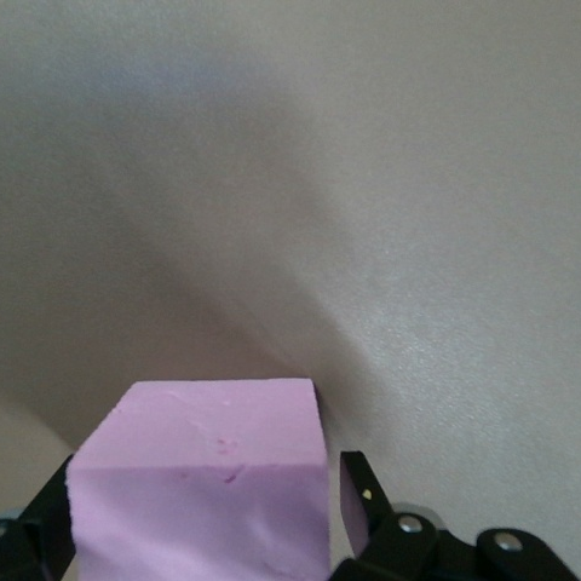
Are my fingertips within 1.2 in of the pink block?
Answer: nope
